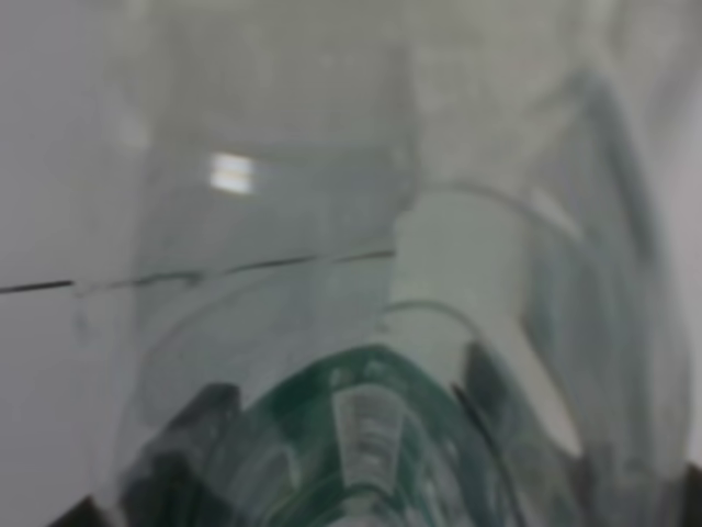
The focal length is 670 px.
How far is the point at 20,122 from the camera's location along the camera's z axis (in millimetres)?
241

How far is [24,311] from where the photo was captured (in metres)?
0.24

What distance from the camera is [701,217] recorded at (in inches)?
9.72

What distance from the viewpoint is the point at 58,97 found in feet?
0.80

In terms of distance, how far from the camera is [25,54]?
0.792ft

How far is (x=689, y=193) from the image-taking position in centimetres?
24.9

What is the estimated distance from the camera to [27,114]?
0.24 metres

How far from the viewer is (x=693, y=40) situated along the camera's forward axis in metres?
0.25

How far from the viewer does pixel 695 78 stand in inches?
9.69
